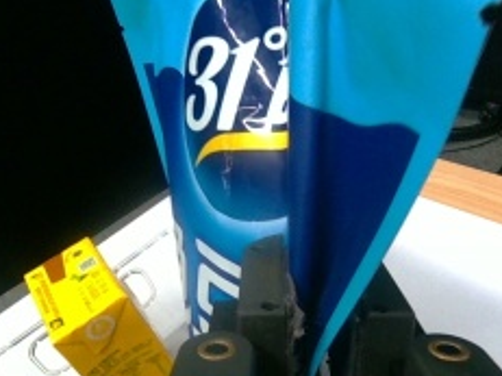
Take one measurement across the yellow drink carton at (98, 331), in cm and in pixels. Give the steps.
True size ≈ 3.9 cm
Edge pixels: (63, 355), (135, 307)
Size in the image = √((135 − 63)² + (355 − 307)²) = 87 px
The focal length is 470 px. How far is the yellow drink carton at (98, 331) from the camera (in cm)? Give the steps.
Distance = focal length × true size / size in the image = 470 × 3.9 / 87 = 21.1 cm
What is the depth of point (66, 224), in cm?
122.9
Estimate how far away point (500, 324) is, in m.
0.291
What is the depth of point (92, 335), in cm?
22.5
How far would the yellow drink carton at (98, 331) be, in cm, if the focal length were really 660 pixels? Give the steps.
Distance = focal length × true size / size in the image = 660 × 3.9 / 87 = 29.6 cm
